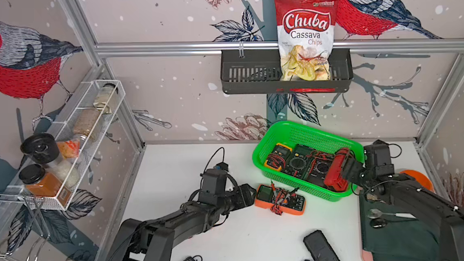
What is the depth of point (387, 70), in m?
1.057
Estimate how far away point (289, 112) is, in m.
1.196
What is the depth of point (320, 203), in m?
1.033
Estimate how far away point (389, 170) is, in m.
0.754
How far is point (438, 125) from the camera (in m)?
1.170
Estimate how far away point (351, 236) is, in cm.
95.0
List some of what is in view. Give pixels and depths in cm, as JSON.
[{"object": "black flat case", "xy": [322, 252], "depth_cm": 88.7}, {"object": "Chuba cassava chips bag", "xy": [306, 51], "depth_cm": 85.1}]
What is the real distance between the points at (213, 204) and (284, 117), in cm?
57.9
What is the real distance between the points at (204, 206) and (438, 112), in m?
0.964
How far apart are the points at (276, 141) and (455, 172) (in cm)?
66.0
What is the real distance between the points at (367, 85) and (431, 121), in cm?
31.0
